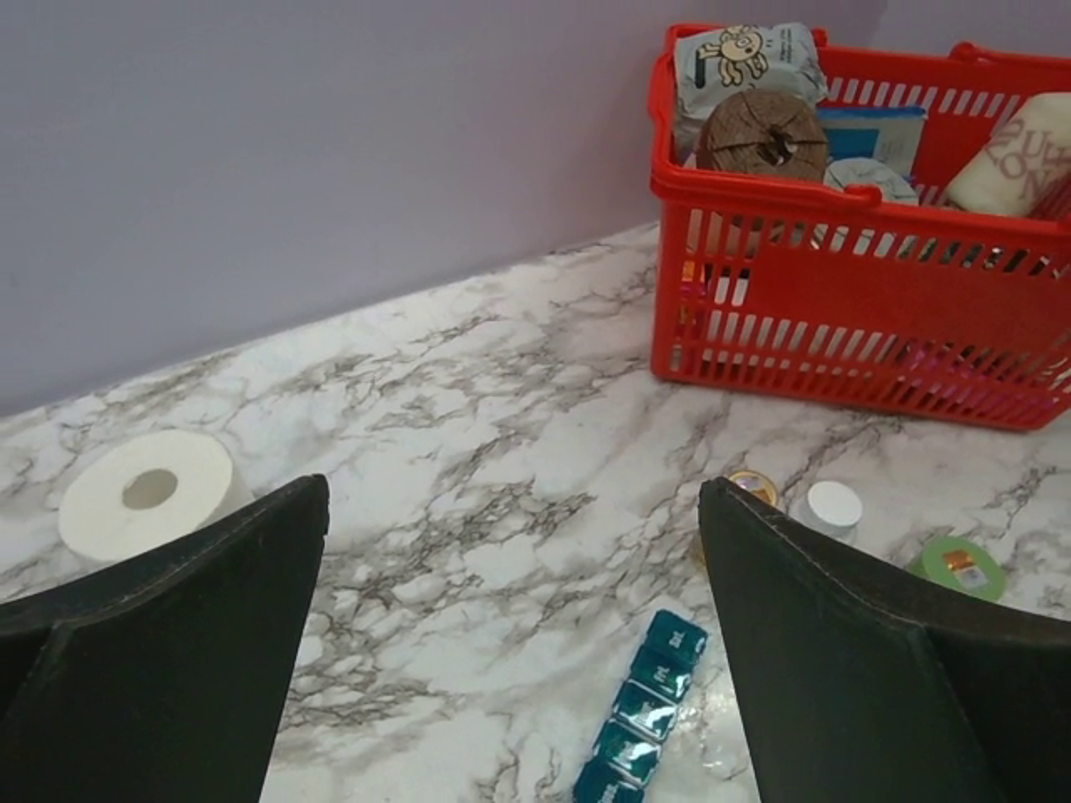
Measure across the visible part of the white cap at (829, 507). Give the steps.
True span ~ 3.9 cm
Edges: (805, 495), (857, 521)
Span in pixels = sqrt((857 - 805)**2 + (521 - 495)**2) = 58 px
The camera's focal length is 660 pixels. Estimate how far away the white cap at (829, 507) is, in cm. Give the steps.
Depth = focal length * true span / span in pixels = 660 * 3.9 / 58 = 44.4 cm
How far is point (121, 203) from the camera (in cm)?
54.6
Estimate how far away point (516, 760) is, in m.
0.429
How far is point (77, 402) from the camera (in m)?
0.621
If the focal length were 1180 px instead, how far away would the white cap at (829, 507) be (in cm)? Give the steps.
Depth = focal length * true span / span in pixels = 1180 * 3.9 / 58 = 79.3 cm
